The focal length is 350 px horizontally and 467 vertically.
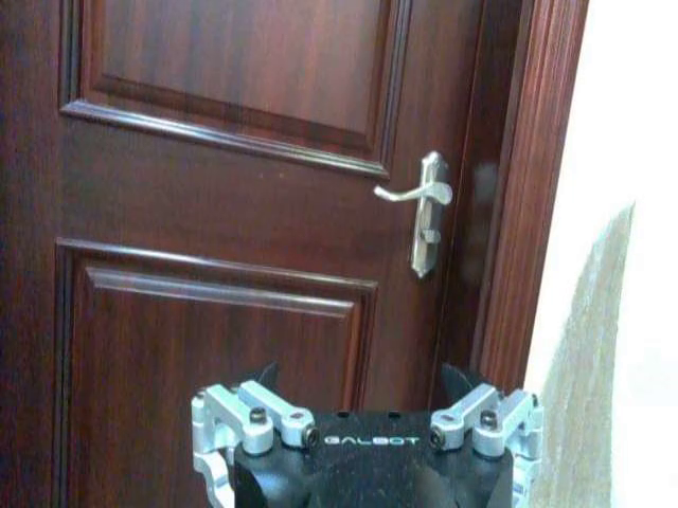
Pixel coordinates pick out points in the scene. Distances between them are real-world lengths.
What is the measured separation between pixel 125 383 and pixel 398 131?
0.52m

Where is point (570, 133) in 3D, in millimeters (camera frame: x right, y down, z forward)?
(319, -132, 482)

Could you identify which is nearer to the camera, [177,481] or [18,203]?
[18,203]

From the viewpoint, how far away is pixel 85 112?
47.3cm

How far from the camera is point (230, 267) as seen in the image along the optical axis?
21.10 inches

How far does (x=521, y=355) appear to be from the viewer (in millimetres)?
483

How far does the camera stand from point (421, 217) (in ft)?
1.84

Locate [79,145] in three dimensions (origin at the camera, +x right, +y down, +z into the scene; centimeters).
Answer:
(-36.7, -11.8, 47.7)

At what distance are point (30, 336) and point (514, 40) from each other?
759 mm

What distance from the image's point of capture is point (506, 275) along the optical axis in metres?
0.48

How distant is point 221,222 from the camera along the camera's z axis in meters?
0.53

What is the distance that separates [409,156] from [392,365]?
0.27 meters

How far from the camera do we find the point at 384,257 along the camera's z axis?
0.57m

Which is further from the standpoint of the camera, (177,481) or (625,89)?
(177,481)

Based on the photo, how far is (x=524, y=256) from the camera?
0.47m

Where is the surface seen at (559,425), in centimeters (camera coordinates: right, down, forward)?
(33.3, 19.3, 52.7)

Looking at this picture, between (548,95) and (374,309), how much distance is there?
0.34 metres

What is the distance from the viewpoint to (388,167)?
0.56m

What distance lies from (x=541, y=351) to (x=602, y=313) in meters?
0.11

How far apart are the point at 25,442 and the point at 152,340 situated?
21.2cm
